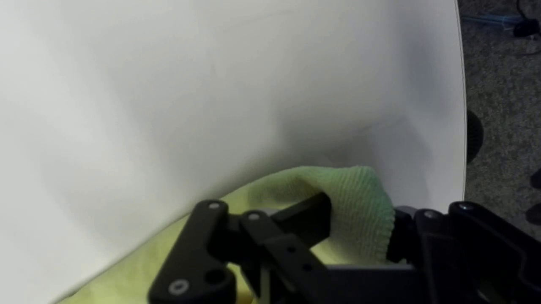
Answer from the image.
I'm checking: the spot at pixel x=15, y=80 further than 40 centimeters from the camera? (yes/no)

no

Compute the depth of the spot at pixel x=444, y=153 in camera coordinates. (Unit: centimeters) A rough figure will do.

23 centimeters

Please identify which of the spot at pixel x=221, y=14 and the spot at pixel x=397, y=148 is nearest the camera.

the spot at pixel x=221, y=14

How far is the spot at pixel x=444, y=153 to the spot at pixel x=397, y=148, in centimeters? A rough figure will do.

4 centimeters

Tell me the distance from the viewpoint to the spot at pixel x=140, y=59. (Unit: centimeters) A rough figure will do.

19 centimeters

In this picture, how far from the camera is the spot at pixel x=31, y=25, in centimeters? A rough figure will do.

18 centimeters

